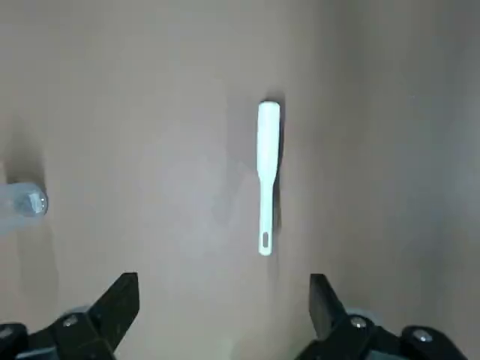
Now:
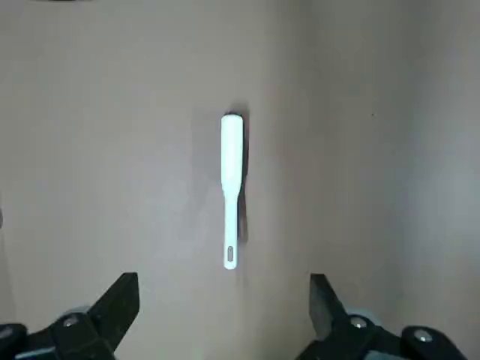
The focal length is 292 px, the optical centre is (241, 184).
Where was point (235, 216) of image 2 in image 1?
[270, 203]
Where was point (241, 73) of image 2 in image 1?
[278, 60]
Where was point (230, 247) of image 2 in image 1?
[265, 232]
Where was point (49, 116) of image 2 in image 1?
[92, 105]
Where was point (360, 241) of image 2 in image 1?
[397, 232]
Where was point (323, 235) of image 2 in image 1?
[359, 224]
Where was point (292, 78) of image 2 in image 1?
[329, 64]
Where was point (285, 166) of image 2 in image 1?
[321, 153]
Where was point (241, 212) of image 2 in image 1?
[276, 200]
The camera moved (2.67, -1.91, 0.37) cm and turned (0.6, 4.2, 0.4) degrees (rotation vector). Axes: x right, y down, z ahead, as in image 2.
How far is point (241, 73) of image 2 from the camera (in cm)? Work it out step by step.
Same point in image 1: (278, 60)
Lens distortion: small
Corrected for the turn = (278, 60) rotated by (-0.6, -4.2, -0.4) degrees = (255, 64)
Disparity in x = 255 - 241 = 14 px
Pixels from centre = 255 - 241 = 14 px
Depth = (focal length * move right - pixels from centre * move ahead) / disparity = (292 * 2.67 - 14 * 0.37) / 14 = (779.64 - 5.18) / 14 = 774.46 / 14 = 55.3 cm
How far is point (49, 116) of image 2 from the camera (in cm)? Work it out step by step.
Same point in image 1: (92, 105)
Lens distortion: small
Corrected for the turn = (92, 105) rotated by (-0.6, -4.2, -0.4) degrees = (64, 106)
Disparity in x = 64 - 49 = 15 px
Pixels from centre = 64 - 241 = -177 px
Depth = (focal length * move right - pixels from centre * move ahead) / disparity = (292 * 2.67 - (-177) * 0.37) / 15 = (779.64 - (-65.49)) / 15 = 845.13 / 15 = 56.3 cm
